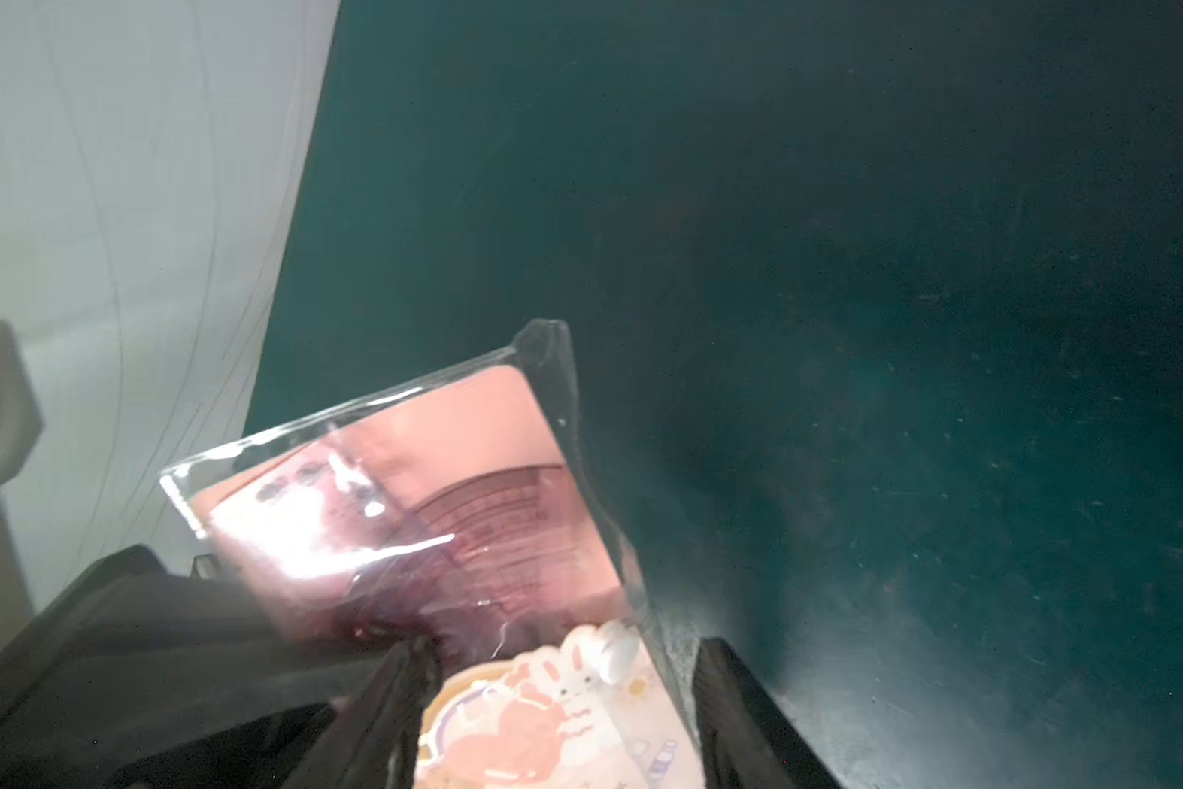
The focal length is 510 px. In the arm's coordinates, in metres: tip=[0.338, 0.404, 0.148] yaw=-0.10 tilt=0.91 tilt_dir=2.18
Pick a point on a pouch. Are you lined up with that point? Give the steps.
Pouch: at (438, 505)
Going straight down, the gripper lands at: (776, 583)
Offset right in the picture ≈ -0.030 m
Offset up in the picture ≈ 0.030 m
Picture right, in the arm's axes = (cos(yaw), sin(yaw)) = (cos(-0.10), sin(-0.10)) = (0.995, -0.100)
Picture up, in the arm's axes = (-sin(yaw), cos(yaw)) = (0.100, 0.995)
Move = offset right × picture right + offset up × picture up = -0.030 × (0.995, -0.100) + 0.030 × (0.100, 0.995) = (-0.027, 0.033) m
Target = tip + move = (0.338, 0.404) + (-0.027, 0.033) = (0.311, 0.437) m
Distance to move = √((-0.027)² + 0.033²) = 0.043 m
Lined up (within 0.02 m)? 0.043 ≥ 0.02, so no
